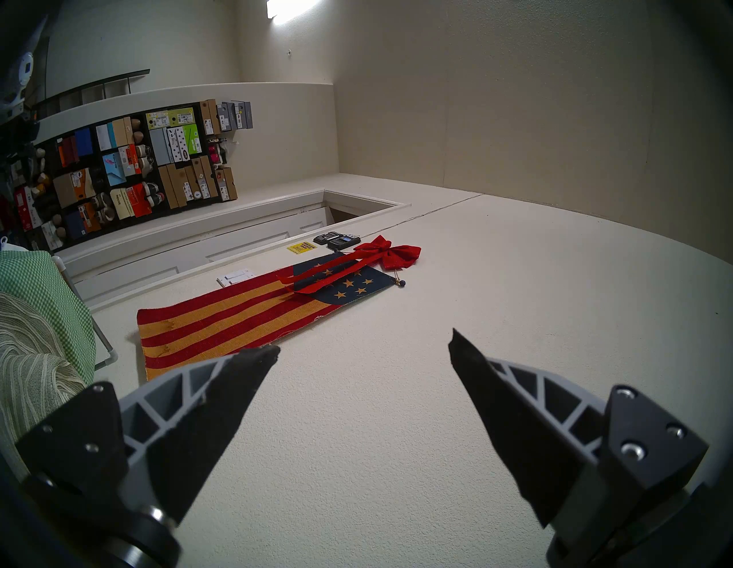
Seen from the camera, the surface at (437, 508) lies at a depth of 14 inches.
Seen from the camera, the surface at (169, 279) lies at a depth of 38 inches.
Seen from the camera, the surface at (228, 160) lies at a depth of 85 inches.
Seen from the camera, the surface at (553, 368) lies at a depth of 21 inches.
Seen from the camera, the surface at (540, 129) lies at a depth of 59 inches.
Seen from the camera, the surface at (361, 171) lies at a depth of 109 inches.
